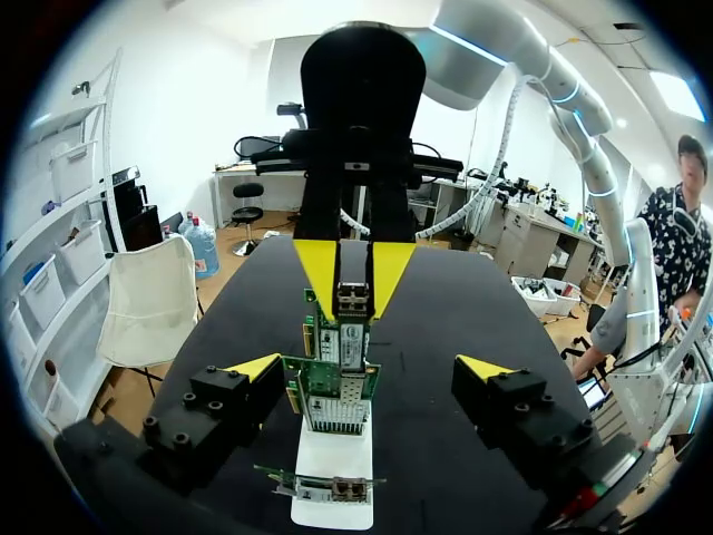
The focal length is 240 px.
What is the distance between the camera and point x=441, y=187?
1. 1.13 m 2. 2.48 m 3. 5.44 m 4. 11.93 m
2

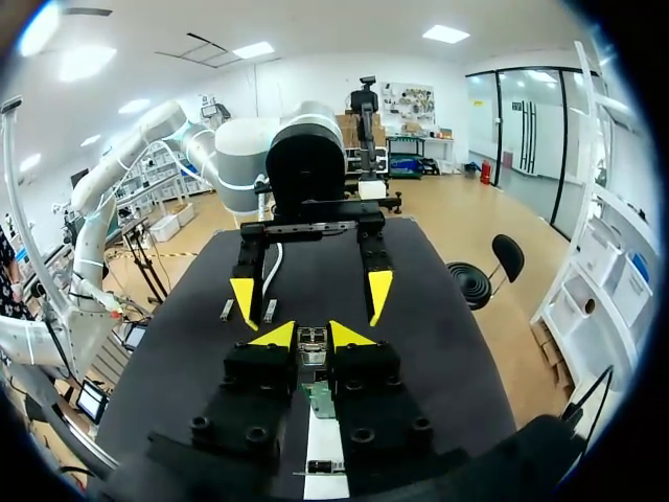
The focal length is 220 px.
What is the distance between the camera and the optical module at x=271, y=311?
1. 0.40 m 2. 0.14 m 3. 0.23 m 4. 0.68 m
1

